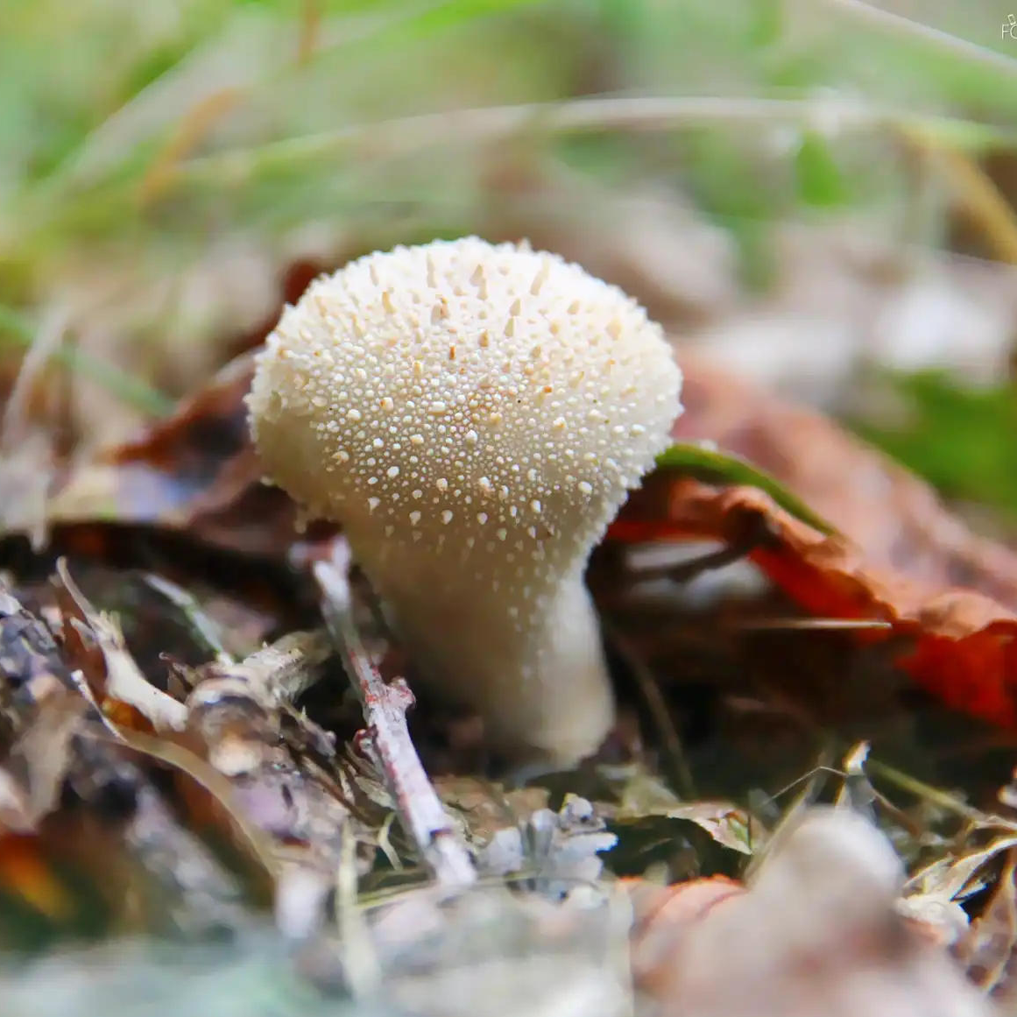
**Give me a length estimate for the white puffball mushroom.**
5.2 centimeters

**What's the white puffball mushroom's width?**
3.7 centimeters

